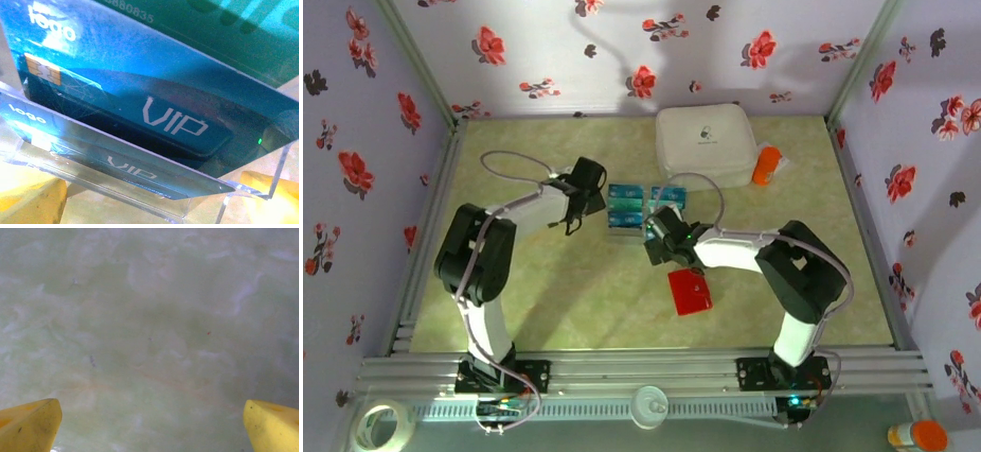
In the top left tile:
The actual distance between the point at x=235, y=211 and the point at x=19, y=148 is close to 5.1 in.
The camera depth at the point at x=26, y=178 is 3.7 in.
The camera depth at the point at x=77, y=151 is 3.1 in.
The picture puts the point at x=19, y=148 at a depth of 3.7 in.
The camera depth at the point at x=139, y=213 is 4.0 in.
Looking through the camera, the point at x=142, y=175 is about 3.0 in away.
